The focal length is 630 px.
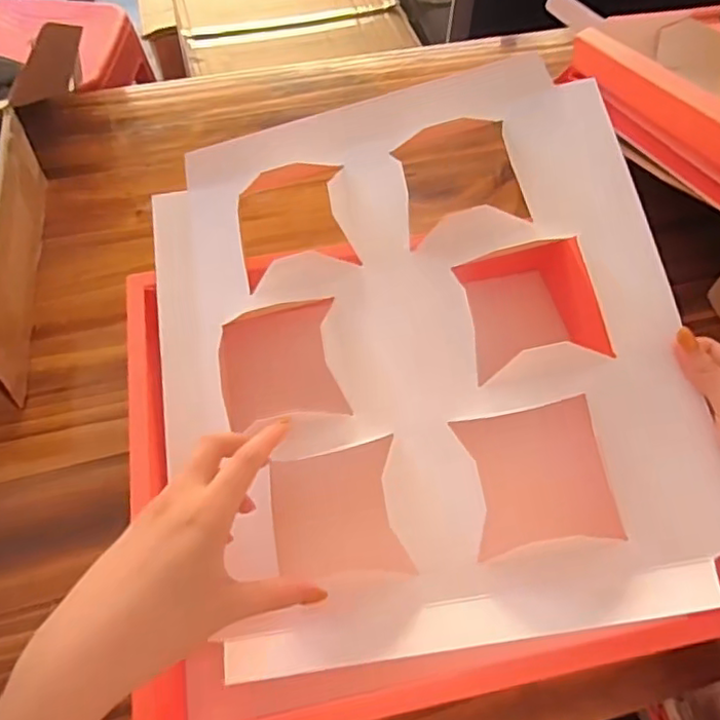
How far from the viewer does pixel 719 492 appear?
0.369 metres

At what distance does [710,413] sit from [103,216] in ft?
1.777

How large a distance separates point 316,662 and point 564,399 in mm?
219

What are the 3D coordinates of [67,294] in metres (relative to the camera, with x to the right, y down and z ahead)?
(-0.260, -0.059, 0.563)

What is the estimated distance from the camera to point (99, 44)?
1.245 meters

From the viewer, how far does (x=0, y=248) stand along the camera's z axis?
0.496 m

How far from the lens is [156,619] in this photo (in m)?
0.289

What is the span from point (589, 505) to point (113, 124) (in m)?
0.619

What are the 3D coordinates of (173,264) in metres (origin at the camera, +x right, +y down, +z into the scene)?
(-0.145, -0.075, 0.490)

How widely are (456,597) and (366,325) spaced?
183 mm

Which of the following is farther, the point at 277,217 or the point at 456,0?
the point at 456,0

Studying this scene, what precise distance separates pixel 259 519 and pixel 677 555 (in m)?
0.244

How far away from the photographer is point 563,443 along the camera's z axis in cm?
38.9

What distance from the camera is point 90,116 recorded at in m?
0.690

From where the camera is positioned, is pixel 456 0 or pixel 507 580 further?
pixel 456 0

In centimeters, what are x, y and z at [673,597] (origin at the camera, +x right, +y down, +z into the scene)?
(17.2, 13.0, 35.2)

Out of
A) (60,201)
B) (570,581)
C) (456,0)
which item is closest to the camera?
(570,581)

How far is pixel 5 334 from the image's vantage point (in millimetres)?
486

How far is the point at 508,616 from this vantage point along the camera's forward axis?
0.370m

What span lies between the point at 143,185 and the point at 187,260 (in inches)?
7.53

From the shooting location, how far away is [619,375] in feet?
1.273

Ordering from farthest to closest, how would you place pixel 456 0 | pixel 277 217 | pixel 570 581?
pixel 456 0 > pixel 277 217 > pixel 570 581

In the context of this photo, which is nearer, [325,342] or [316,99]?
[325,342]
